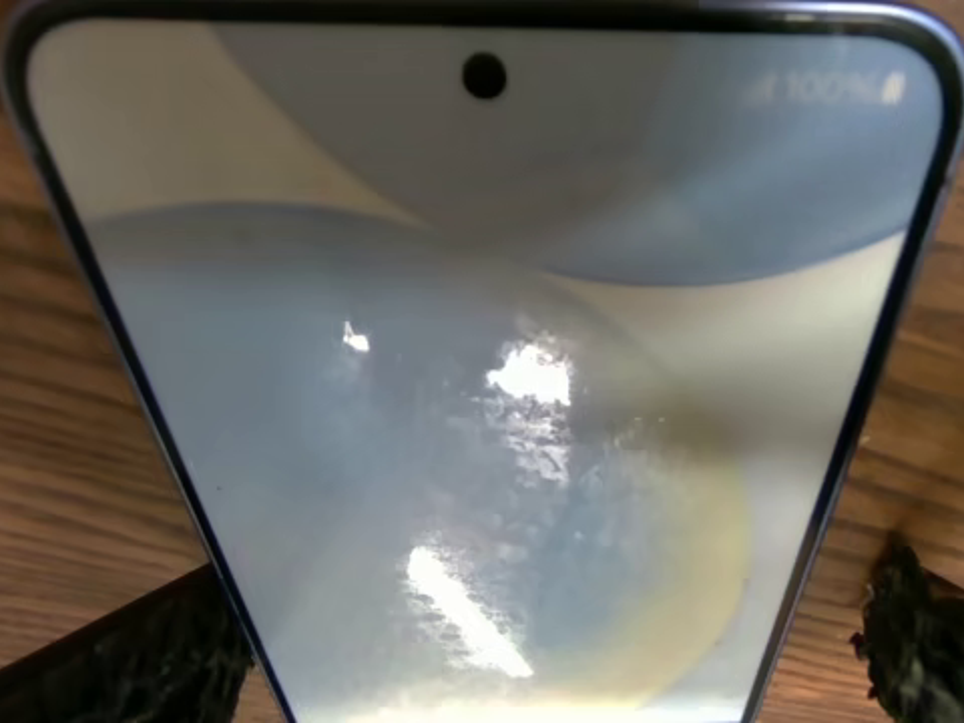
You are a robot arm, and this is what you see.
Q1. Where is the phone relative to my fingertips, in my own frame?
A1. Left 0.006 m / up 0.055 m / back 0.009 m

